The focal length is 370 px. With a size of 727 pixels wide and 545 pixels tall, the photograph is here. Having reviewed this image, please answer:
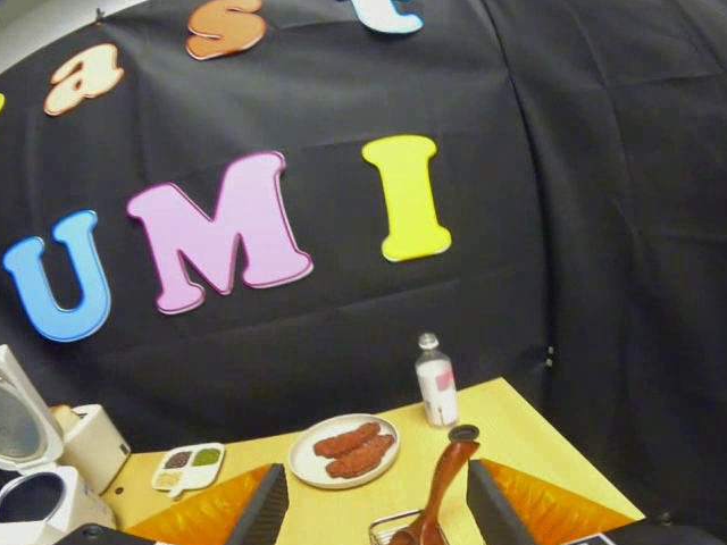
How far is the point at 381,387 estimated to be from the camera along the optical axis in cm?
79.9

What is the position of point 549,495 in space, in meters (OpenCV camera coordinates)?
(0.063, 0.084, 0.089)

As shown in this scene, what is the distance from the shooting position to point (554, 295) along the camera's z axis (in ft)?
2.793

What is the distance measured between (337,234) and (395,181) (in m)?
0.182

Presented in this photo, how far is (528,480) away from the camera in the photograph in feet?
0.337

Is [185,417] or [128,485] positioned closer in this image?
[128,485]

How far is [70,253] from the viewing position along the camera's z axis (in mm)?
626

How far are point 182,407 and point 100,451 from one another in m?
0.246

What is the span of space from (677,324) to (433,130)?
0.726 m

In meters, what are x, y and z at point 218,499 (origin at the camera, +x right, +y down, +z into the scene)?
(-0.052, 0.088, 0.096)

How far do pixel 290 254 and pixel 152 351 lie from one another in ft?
1.302

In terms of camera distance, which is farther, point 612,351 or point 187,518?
point 612,351

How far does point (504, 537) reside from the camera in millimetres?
76

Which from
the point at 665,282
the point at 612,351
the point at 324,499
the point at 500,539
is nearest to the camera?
the point at 500,539

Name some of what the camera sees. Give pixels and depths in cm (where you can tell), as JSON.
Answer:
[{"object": "white box", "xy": [100, 443], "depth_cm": 54.6}, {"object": "brown wooden spoon", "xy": [441, 492]}, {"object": "small bottle", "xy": [436, 380], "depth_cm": 54.7}, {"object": "cooker", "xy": [35, 514]}]

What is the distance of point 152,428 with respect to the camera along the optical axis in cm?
71.0

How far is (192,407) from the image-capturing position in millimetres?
726

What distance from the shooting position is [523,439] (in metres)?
0.471
